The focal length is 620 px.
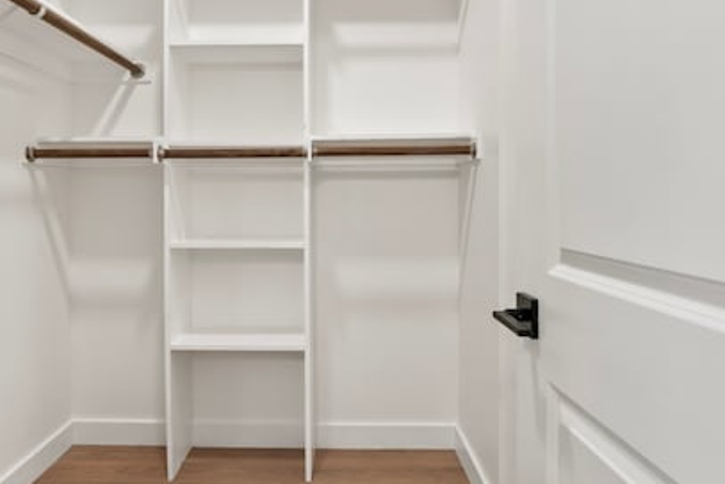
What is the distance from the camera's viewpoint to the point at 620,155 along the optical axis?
721mm

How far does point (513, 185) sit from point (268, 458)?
1.38 meters

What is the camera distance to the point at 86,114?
7.80 feet

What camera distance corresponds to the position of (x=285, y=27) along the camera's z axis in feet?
7.84

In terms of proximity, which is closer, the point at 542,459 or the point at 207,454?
the point at 542,459

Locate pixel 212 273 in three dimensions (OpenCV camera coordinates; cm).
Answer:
(-60, 12, 246)

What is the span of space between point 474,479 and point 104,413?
144 centimetres

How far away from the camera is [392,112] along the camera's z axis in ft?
8.01

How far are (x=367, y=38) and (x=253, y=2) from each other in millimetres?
472

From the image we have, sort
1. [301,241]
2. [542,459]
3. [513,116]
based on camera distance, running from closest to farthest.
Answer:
1. [542,459]
2. [513,116]
3. [301,241]

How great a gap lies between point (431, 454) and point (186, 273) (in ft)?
3.84

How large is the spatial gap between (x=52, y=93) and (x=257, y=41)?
80 cm

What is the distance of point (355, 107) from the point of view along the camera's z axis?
2.44 metres

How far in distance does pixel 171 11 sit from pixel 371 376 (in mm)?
1574

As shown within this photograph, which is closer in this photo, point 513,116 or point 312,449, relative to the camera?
point 513,116

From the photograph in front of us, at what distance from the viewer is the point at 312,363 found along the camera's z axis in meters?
2.37

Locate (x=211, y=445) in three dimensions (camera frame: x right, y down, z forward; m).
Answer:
(-0.60, 0.80, 2.49)

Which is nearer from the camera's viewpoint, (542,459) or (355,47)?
(542,459)

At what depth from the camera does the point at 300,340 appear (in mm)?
2257

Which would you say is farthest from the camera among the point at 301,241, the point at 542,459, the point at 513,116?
the point at 301,241

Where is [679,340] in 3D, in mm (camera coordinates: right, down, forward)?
(297, 91, 613)

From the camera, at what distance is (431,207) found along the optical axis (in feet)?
8.09

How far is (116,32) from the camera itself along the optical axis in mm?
2381
